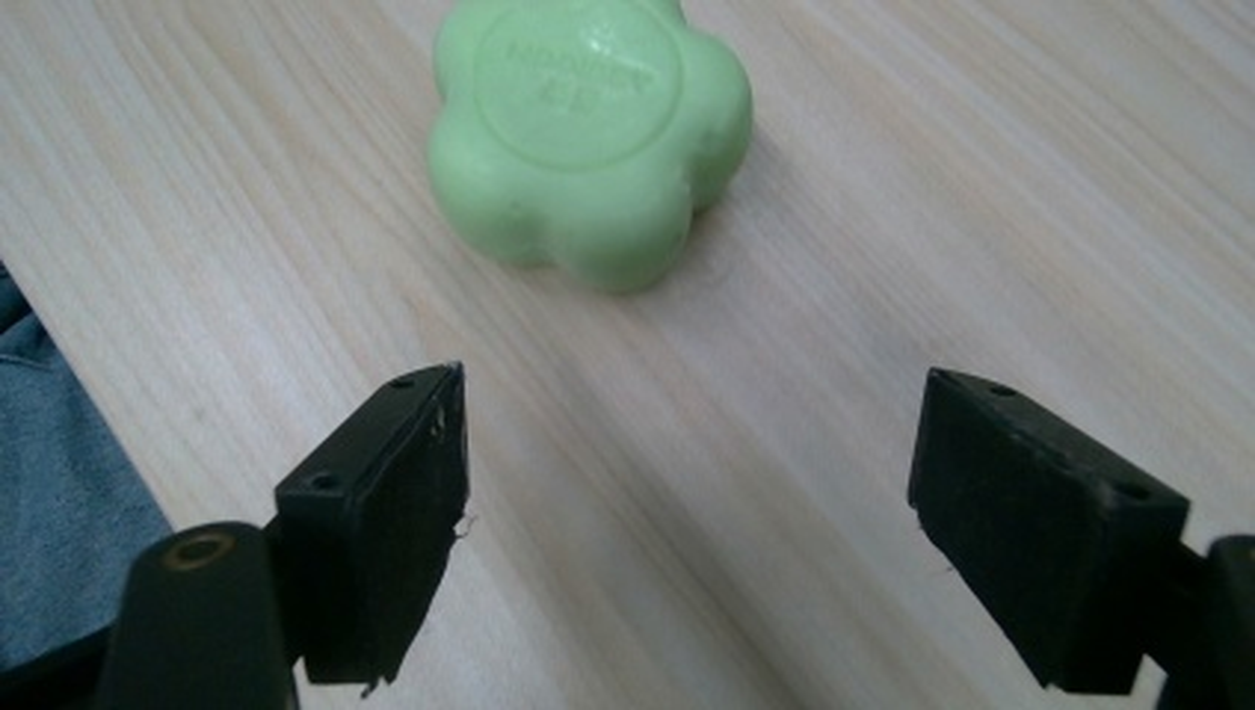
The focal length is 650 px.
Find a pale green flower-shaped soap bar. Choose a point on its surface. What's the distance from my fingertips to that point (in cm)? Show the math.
Where the fingertips would meet: at (677, 392), depth ≈ 11.2 cm
Pale green flower-shaped soap bar: at (590, 137), depth ≈ 11.4 cm
Ahead = object depth - fingertip depth = 11.4 - 11.2 = 0.2 cm
Right of the fingertips ≈ -1.5 cm
Down from the fingertips ≈ -4.5 cm
Straight-line distance = √(ahead² + right² + down²) = √(0.2² + (-1.5)² + (-4.5)²) = 4.7 cm
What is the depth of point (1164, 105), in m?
0.154
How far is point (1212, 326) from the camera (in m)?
0.143
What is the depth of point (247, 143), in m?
0.154
